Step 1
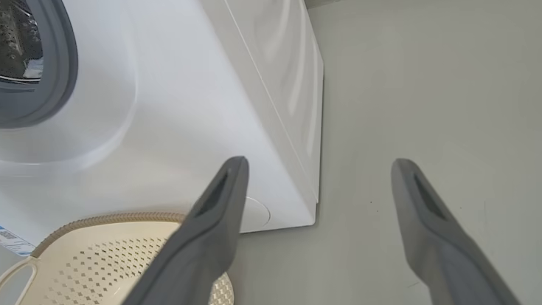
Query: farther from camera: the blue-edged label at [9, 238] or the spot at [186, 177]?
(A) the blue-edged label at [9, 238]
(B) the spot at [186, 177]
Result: A
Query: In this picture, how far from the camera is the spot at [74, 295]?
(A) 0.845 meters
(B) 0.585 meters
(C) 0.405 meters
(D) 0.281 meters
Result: B
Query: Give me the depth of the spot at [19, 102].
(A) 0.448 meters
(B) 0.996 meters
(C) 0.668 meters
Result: A
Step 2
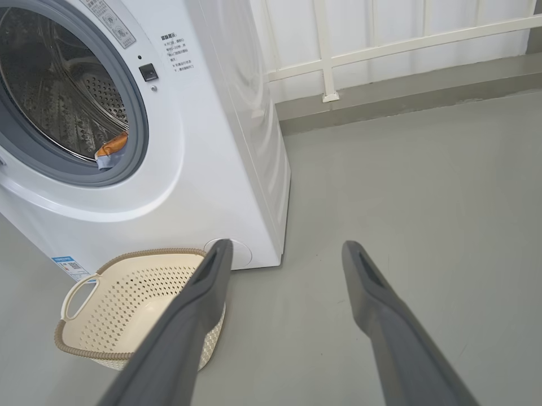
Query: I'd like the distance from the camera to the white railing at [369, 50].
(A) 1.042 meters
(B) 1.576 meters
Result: A
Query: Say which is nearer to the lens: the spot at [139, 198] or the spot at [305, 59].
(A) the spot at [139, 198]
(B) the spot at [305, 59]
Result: A
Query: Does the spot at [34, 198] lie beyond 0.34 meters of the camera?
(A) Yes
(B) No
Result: A
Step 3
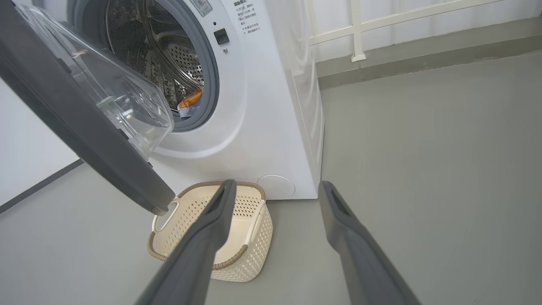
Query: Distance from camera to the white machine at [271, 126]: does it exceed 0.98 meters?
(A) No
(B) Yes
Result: A
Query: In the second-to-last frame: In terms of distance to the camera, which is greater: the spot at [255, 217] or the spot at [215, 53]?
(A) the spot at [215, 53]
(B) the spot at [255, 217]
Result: B
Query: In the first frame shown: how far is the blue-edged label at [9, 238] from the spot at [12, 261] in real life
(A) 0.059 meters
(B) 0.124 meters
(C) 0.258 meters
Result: B
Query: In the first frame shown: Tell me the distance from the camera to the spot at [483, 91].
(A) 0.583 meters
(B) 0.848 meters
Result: A
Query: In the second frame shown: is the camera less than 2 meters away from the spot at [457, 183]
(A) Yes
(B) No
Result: A
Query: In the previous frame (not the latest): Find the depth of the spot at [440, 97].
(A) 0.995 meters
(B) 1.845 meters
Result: A
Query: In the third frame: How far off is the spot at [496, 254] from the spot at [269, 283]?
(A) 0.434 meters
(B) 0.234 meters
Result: A
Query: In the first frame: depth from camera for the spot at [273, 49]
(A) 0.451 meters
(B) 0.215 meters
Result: A
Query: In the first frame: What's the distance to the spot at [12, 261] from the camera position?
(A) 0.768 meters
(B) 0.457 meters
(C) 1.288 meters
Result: A
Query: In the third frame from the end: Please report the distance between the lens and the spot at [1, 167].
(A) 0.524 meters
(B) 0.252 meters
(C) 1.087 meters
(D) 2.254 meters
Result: A
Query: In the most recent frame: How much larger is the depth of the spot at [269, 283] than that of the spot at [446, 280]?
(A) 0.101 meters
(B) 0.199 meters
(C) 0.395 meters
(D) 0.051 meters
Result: A
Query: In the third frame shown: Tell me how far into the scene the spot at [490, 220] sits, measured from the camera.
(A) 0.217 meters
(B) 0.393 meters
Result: B
